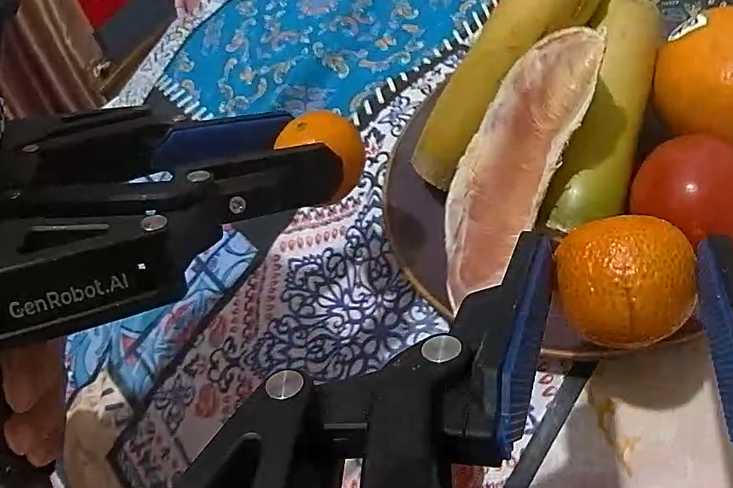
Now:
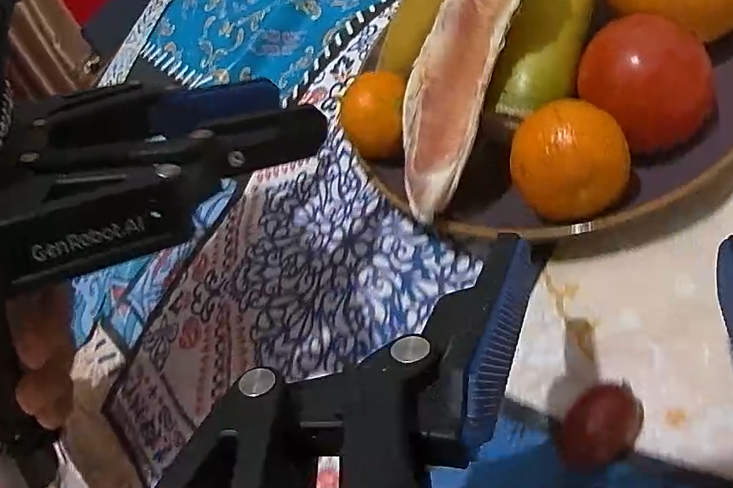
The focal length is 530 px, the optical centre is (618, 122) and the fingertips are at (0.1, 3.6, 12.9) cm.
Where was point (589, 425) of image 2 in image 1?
out of view
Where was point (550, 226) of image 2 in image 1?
[596, 347]
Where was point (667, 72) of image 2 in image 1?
[721, 198]
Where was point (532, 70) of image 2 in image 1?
[585, 186]
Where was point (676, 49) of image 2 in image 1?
[730, 174]
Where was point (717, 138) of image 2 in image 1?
out of view
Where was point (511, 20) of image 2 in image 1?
[570, 138]
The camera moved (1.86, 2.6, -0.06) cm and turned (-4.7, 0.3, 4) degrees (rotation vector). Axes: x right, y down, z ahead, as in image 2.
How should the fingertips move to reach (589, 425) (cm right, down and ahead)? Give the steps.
Match in image 1: out of view, so can't triangulate
Depth ≈ 12.9 cm
Right of the camera ≈ -0.8 cm
Down from the camera ≈ 8.4 cm
Offset = (right, down, depth) - fingertips = (-0.8, 8.4, 12.9) - (0.1, 3.6, 12.9) = (-0.9, 4.8, 0.0) cm
If I closed now, would that point be between the fingertips? no
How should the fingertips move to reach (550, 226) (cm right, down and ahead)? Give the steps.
Match in image 1: (596, 347)
Lens distortion: too large to triangulate
Depth ≈ 16.5 cm
Right of the camera = (x - centre x) × depth / focal length = (550 - 618) × 16.5 / 530 = -2.1 cm
Down from the camera = (y - centre y) × depth / focal length = (226 - 122) × 16.5 / 530 = 3.2 cm
Offset = (right, down, depth) - fingertips = (-2.1, 3.2, 16.5) - (0.1, 3.6, 12.9) = (-2.2, -0.4, 3.6) cm
If I closed now, would that point be between the fingertips? no
